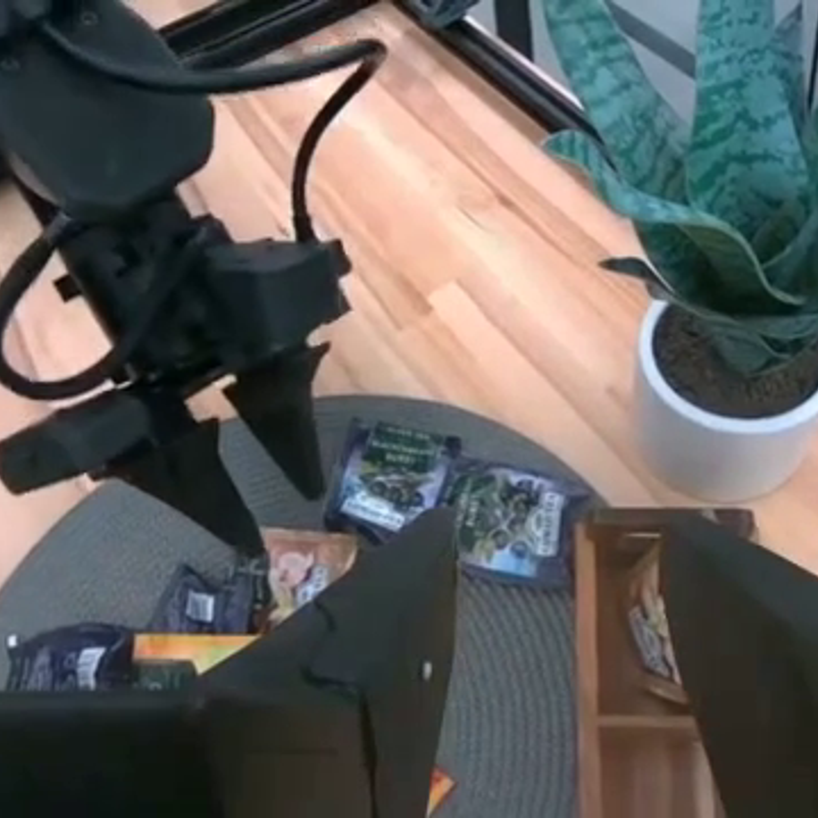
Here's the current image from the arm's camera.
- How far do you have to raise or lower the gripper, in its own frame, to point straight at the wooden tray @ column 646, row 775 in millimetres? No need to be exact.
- 193mm down
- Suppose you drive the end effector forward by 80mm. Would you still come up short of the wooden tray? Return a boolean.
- true
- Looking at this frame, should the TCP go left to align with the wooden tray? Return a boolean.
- false
